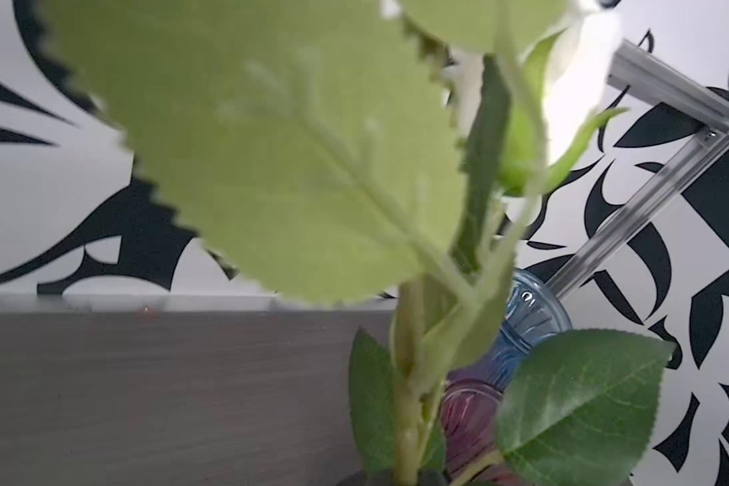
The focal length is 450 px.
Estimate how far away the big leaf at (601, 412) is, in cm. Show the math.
True size ≈ 4.7 cm
Endpoints: (508, 388), (652, 426)
Size in pixels = √((652 − 508)² + (426 − 388)²) = 149 px
Depth = focal length × true size / size in pixels = 450 × 4.7 / 149 = 14.2 cm
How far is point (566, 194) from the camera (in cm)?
68.0
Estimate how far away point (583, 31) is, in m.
0.118
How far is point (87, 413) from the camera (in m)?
0.393
